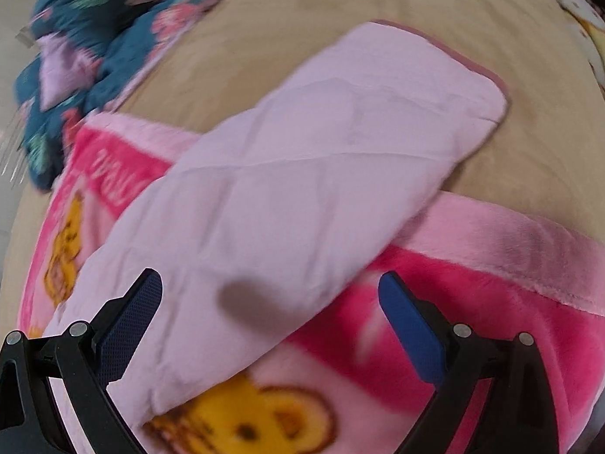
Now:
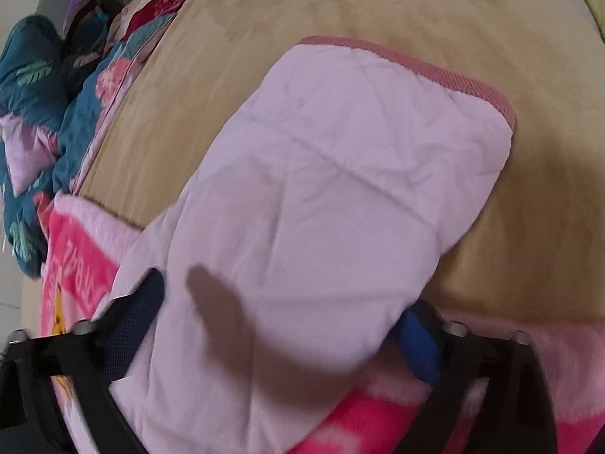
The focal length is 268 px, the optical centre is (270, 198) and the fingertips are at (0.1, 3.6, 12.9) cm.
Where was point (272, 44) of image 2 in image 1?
[343, 20]
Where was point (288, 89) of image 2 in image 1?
[363, 47]
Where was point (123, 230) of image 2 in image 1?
[179, 134]
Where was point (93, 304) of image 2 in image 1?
[127, 198]
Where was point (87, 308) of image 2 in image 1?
[117, 204]
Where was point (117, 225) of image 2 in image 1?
[172, 130]
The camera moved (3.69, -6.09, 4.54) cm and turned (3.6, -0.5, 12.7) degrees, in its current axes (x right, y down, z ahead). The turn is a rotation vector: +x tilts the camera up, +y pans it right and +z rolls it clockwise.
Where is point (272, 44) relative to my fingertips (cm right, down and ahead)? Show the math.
In image 1: (343, 20)
Lens distortion: too large to triangulate
Depth ≈ 21.0 cm
Right of the camera ≈ 0.2 cm
Down from the camera ≈ -13.7 cm
Offset = (right, down, depth) − fingertips = (0.2, -13.7, 21.0) − (0.1, 3.6, 12.9) = (0.1, -17.3, 8.1) cm
Between the fingers? no
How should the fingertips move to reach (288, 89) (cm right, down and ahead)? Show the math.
In image 1: (363, 47)
Lens distortion: too large to triangulate
Depth ≈ 13.9 cm
Right of the camera ≈ 1.0 cm
Down from the camera ≈ -6.0 cm
Offset = (right, down, depth) − fingertips = (1.0, -6.0, 13.9) − (0.1, 3.6, 12.9) = (0.9, -9.6, 1.0) cm
Between the fingers? no
